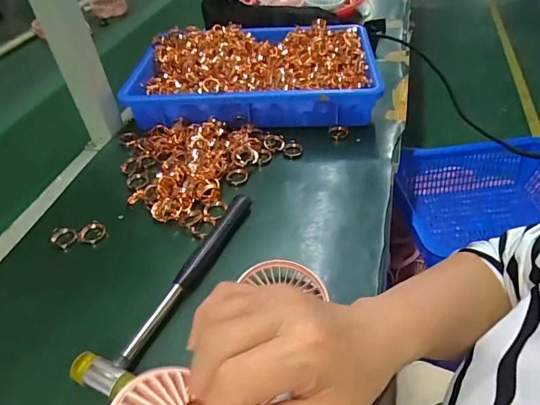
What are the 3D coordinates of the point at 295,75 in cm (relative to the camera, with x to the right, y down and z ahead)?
(3.7, -18.8, 59.2)

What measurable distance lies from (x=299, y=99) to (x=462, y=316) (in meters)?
0.339

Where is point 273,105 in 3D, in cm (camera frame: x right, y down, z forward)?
(0.5, -13.1, 53.9)

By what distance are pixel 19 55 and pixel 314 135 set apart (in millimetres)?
740

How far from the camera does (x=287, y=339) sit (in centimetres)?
19.2

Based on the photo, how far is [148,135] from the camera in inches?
22.21

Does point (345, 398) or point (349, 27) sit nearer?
point (345, 398)

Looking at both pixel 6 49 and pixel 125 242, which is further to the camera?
pixel 6 49

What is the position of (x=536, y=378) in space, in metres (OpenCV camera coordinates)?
(0.140, 0.092, 0.209)

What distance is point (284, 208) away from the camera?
46.6 centimetres

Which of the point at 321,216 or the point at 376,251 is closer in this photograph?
the point at 376,251

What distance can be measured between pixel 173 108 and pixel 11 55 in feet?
1.947

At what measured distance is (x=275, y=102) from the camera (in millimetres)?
535

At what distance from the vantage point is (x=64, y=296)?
1.334ft

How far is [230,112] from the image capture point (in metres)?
0.555

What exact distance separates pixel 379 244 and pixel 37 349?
34.5 cm

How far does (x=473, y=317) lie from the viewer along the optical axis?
29.5 cm

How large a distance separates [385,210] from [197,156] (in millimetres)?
233

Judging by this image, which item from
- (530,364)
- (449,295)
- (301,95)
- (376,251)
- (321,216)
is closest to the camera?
(530,364)

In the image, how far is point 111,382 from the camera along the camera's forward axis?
313mm

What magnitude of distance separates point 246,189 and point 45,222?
0.792 ft

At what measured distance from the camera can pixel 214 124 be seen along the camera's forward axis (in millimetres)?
531

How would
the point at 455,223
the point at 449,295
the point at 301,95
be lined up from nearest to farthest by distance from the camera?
1. the point at 449,295
2. the point at 301,95
3. the point at 455,223
